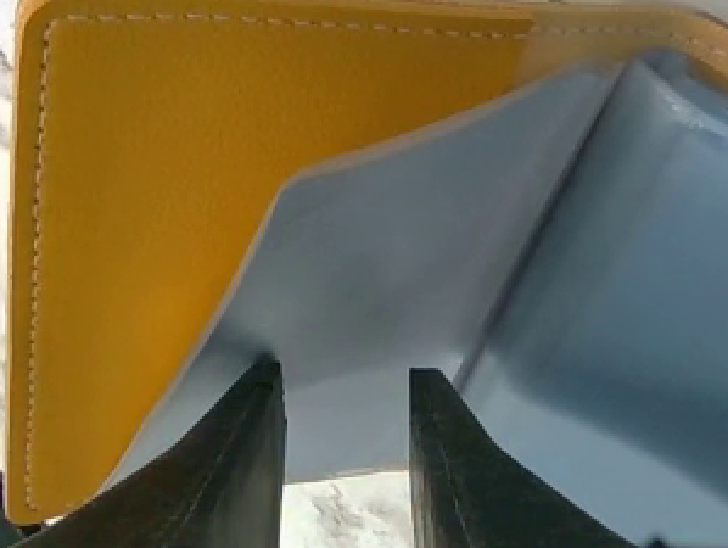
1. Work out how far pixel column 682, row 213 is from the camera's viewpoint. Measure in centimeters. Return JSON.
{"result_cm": 12.7}
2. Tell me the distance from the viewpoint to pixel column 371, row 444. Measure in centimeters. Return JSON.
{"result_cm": 17.9}
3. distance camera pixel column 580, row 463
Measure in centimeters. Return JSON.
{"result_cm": 15.8}
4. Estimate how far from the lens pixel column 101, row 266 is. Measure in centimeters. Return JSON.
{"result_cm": 12.5}
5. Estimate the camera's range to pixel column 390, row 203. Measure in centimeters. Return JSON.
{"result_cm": 13.1}
